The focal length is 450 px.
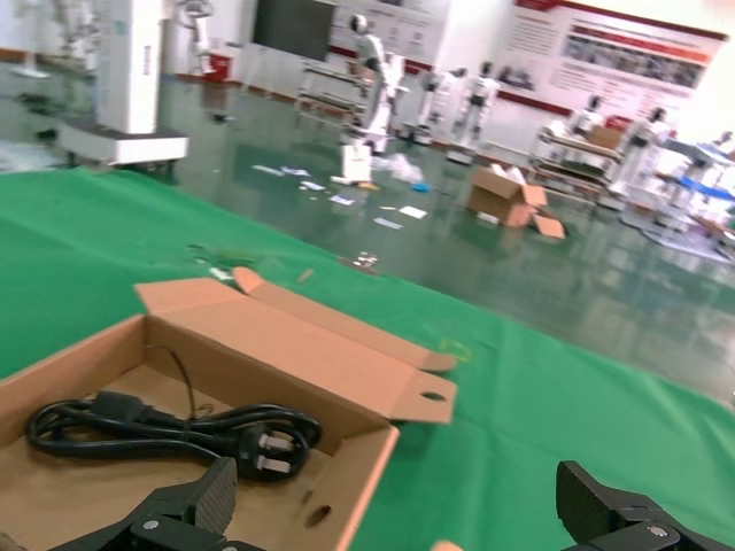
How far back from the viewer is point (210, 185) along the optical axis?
3.124 m

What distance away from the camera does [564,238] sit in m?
4.194

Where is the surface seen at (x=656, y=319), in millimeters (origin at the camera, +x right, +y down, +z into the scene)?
(1946, 280, 3031)

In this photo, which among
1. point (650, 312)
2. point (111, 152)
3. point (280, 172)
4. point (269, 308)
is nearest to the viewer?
point (269, 308)

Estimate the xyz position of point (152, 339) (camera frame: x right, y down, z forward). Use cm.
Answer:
(-19.5, 5.4, 40.0)

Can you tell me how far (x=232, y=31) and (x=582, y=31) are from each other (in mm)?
4219

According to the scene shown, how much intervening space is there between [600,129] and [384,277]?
5.441m

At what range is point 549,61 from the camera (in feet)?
17.167

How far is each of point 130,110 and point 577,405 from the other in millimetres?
2862

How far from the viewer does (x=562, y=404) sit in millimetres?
525

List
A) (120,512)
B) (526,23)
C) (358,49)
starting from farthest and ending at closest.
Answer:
(526,23) > (358,49) > (120,512)

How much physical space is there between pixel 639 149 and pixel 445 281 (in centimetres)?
376.1

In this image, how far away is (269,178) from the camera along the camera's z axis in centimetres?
358.0

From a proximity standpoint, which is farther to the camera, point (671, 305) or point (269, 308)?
point (671, 305)

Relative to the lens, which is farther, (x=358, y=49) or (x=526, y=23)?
(x=526, y=23)

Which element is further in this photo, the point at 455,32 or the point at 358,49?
the point at 455,32

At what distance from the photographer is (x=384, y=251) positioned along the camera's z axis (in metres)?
2.883

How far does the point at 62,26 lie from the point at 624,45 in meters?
5.820

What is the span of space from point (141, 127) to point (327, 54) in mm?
3785

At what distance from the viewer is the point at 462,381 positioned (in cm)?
51.9

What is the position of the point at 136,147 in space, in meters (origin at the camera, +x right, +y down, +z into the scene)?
(-1.372, -0.770, 2.619)

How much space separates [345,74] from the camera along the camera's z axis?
221.17 inches

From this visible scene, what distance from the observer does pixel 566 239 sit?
4168mm
